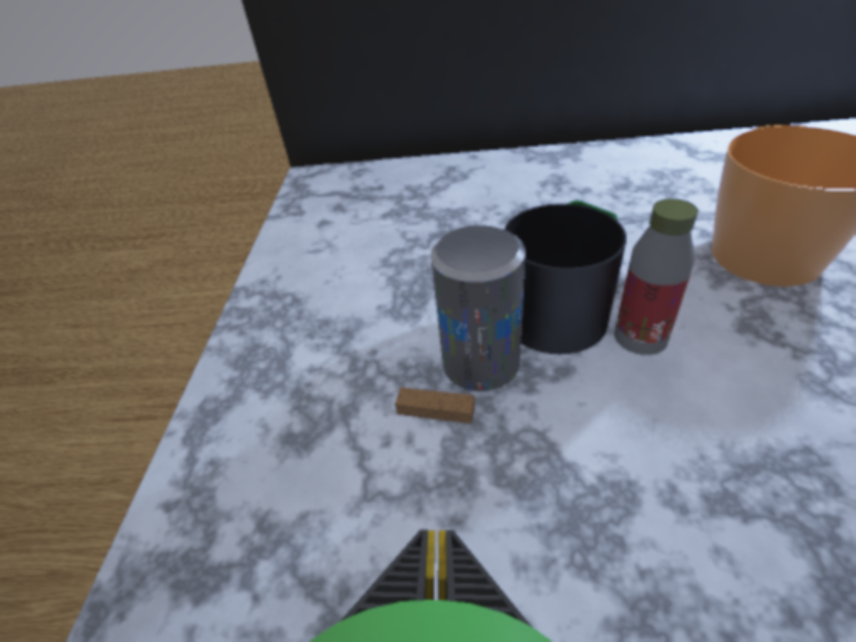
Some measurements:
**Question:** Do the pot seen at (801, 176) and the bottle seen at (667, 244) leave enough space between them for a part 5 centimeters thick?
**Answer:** Yes

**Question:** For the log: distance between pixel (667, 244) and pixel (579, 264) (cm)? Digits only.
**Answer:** 12

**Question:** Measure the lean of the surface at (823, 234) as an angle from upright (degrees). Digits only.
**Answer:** 8

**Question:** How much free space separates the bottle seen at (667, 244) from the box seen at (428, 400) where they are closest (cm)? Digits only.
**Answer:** 14

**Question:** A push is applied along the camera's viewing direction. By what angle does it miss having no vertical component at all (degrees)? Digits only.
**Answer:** 42

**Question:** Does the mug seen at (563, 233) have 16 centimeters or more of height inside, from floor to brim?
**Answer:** No

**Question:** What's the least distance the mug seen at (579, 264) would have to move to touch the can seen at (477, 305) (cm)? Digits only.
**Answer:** 1

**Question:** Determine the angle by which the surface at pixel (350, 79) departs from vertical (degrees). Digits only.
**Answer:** 0

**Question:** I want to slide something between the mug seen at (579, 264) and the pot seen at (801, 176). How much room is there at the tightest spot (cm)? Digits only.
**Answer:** 12

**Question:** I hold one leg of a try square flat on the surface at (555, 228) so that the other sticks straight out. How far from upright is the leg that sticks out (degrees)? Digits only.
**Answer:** 90

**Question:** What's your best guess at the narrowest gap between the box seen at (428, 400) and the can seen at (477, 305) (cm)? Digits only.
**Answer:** 1

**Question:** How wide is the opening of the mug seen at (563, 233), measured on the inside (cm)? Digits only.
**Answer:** 9

